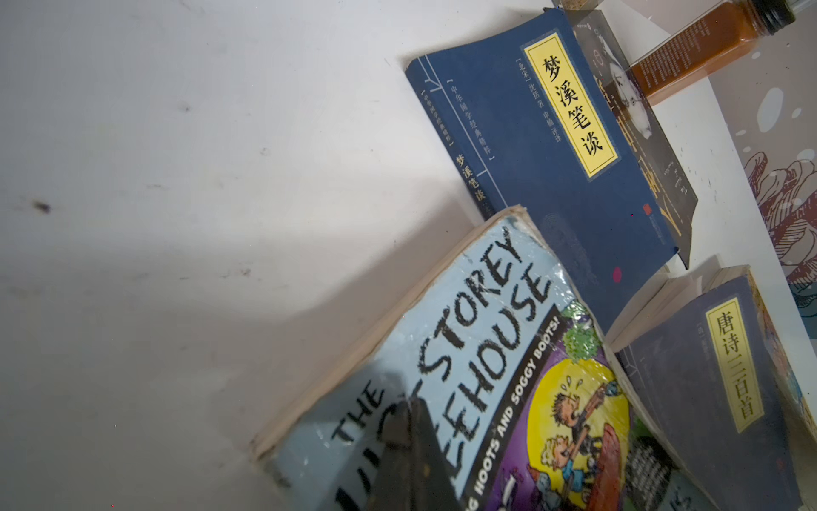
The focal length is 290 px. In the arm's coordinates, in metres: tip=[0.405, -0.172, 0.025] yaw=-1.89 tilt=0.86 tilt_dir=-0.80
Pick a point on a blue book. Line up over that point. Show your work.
Blue book: at (512, 98)
Where the gripper would land: (380, 400)
Gap right in the image: about 0.079 m
Gap up in the image: about 0.156 m
Image right, in the arm's axes = (cos(yaw), sin(yaw)) = (cos(-1.89), sin(-1.89)) = (-0.314, -0.949)
Image up, in the arm's axes = (-sin(yaw), cos(yaw)) = (0.949, -0.314)
Move = gap right * image right + gap up * image up = 0.079 * (-0.314, -0.949) + 0.156 * (0.949, -0.314) = (0.123, -0.124) m
Target = tip + move = (0.405, -0.172) + (0.123, -0.124) = (0.528, -0.296) m
Length of the move = sqrt(0.123^2 + (-0.124)^2) = 0.175 m
Lined up before moving (within 0.02 m)? 0.175 >= 0.02, so no
